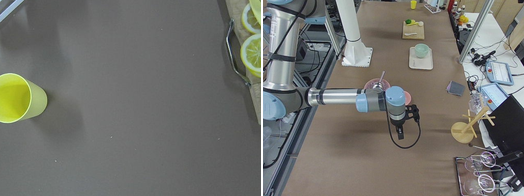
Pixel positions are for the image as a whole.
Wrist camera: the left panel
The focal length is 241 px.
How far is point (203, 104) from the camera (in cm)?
39.6
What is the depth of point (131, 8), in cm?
43.6
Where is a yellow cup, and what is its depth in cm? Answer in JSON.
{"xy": [14, 98], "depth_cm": 42.5}
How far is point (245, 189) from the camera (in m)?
0.370
